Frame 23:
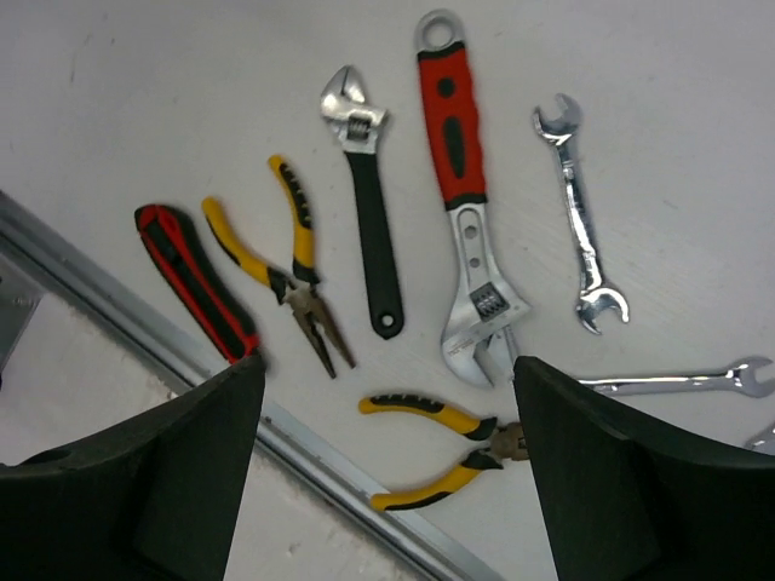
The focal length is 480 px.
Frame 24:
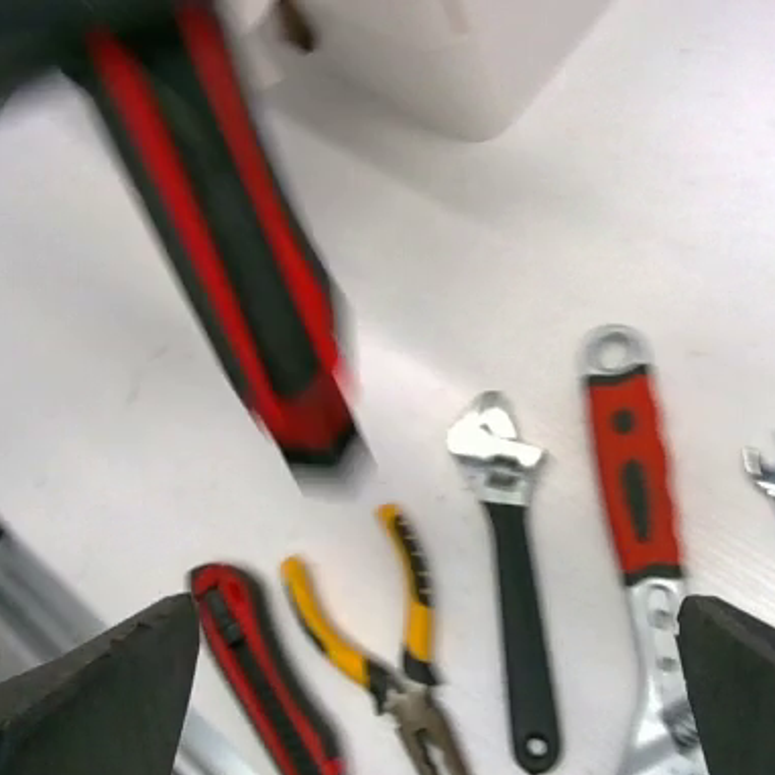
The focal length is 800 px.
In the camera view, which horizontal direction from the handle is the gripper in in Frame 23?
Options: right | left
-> right
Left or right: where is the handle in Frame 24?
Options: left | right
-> right
